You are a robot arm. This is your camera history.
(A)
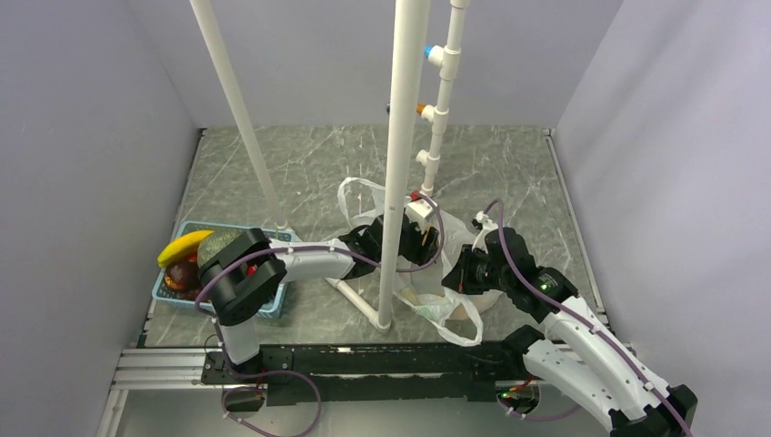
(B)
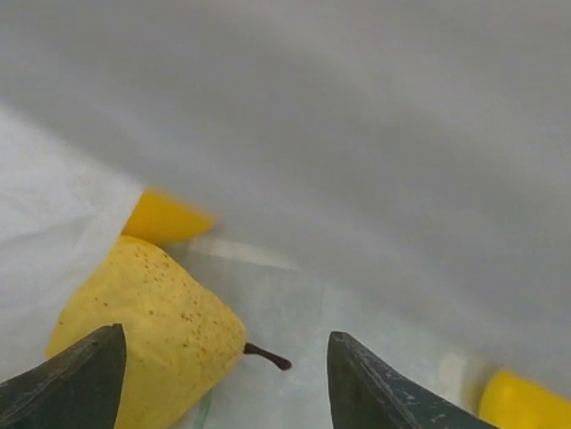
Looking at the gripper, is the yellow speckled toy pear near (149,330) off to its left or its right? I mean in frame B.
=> Left.
